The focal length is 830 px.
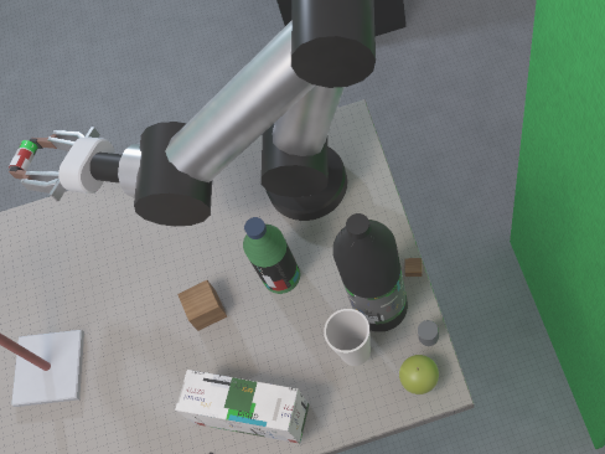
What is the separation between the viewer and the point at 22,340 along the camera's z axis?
1.41 meters

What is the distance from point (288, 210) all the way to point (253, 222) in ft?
0.62

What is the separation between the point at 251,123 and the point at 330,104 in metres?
0.12

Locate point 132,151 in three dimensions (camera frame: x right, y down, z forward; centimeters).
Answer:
(-24.4, -10.8, 124.2)

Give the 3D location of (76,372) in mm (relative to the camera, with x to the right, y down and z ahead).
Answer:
(-357, 232, 1373)

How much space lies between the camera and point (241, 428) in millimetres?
1256

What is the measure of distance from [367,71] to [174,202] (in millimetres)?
337

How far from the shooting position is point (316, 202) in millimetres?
1403

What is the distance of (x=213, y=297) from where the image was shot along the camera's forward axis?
1344 mm

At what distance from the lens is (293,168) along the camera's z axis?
1288mm

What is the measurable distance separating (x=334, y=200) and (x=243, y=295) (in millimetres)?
218

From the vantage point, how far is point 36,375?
4.538 ft

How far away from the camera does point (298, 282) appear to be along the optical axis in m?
1.38

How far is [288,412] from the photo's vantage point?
1.20 metres

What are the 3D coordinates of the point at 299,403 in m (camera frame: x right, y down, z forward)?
(-0.004, 0.259, 1.230)

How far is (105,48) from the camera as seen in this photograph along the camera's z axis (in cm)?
285.2
